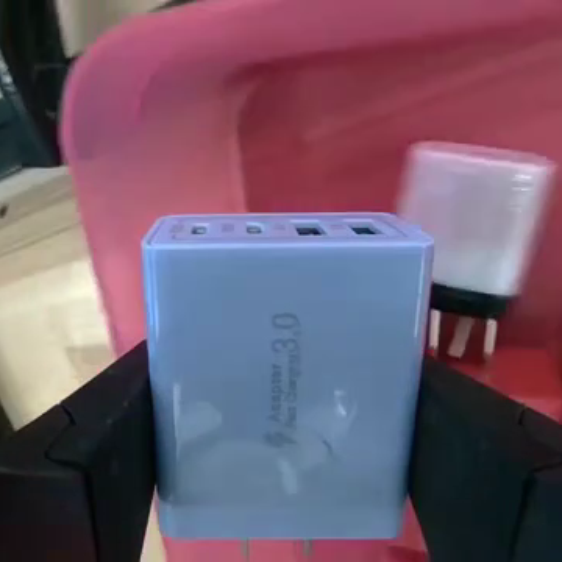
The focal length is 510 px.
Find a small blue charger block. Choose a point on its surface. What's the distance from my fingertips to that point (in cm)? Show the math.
Where the fingertips would meet: at (271, 374), depth ≈ 11.0 cm
Small blue charger block: at (289, 294), depth ≈ 7.7 cm
Ahead = object depth - fingertip depth = 7.7 - 11.0 = -3.3 cm
Right of the fingertips ≈ 0.0 cm
Down from the fingertips ≈ -1.8 cm
Total distance = sqrt(ahead^2 + right^2 + down^2) = sqrt((-3.3)^2 + 0.0^2 + (-1.8)^2) = 3.8 cm
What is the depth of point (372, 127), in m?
0.13
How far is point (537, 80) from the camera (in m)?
0.11
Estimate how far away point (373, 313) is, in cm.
7.8
